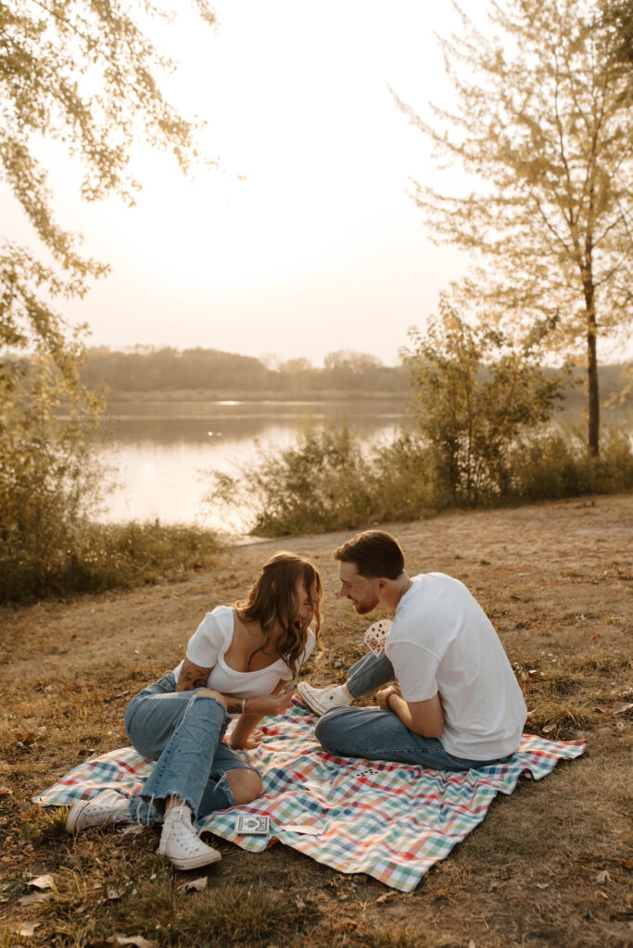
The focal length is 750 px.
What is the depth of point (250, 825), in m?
2.906
